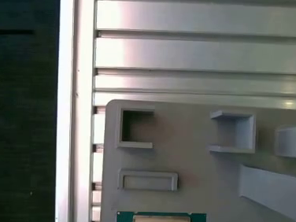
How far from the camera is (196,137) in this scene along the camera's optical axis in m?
0.320

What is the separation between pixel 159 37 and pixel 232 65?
0.270ft

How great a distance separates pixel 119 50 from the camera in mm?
333

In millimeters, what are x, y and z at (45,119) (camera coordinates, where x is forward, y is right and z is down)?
(1143, -378, 34)

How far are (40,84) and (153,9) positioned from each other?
0.912 metres

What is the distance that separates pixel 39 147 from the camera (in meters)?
1.132

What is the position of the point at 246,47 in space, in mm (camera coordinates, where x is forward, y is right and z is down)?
(338, 103, -66)

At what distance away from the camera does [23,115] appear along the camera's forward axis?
114.4 centimetres

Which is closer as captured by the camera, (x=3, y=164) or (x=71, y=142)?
(x=71, y=142)

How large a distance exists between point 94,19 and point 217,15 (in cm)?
12.9

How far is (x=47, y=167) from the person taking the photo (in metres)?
1.125

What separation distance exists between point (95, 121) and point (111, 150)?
3.5 cm

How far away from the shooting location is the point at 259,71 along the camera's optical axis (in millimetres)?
336

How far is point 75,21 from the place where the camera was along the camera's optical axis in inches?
13.18

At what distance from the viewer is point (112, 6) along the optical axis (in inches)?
13.27

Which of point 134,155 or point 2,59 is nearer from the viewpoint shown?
point 134,155

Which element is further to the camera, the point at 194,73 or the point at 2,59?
the point at 2,59

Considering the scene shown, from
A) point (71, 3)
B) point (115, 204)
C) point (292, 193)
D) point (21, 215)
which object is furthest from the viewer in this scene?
point (21, 215)

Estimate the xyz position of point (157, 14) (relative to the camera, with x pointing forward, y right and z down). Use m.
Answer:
(0.338, 0.010, -0.101)

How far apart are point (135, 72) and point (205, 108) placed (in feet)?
0.268

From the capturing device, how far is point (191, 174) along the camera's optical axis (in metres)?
0.316

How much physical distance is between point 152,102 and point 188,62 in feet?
0.187

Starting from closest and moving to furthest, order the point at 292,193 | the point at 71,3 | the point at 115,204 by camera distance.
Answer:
1. the point at 292,193
2. the point at 115,204
3. the point at 71,3
